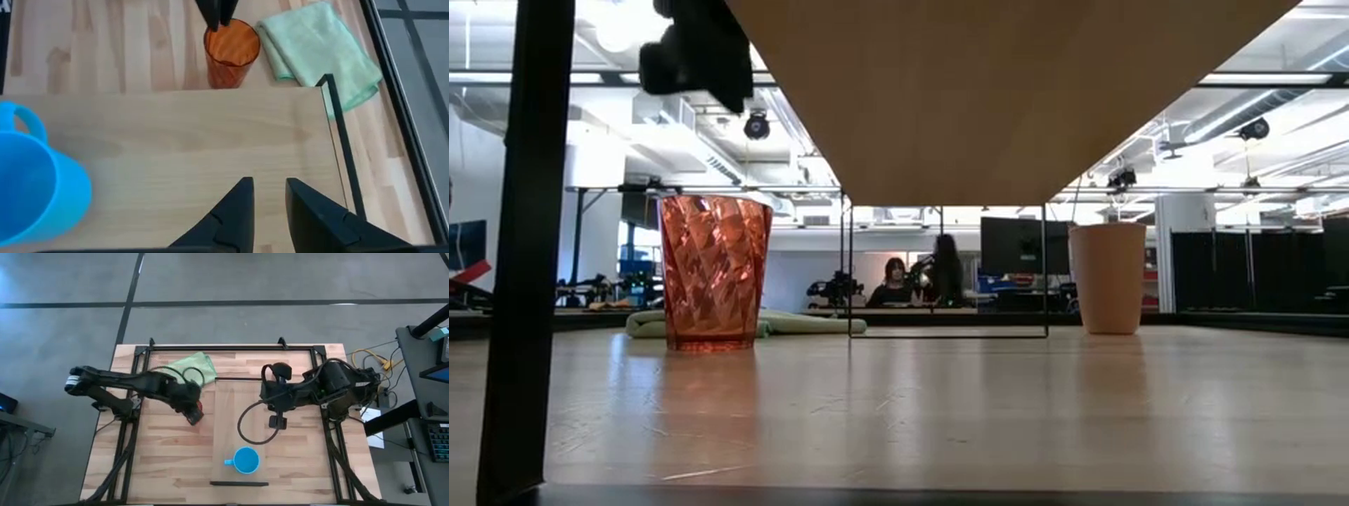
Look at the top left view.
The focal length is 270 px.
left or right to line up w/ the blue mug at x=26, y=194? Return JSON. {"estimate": "left"}
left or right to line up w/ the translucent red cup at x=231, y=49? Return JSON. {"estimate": "left"}
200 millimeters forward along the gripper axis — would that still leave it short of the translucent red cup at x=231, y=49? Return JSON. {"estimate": true}
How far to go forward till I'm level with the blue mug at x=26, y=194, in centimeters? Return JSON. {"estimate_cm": 13.7}
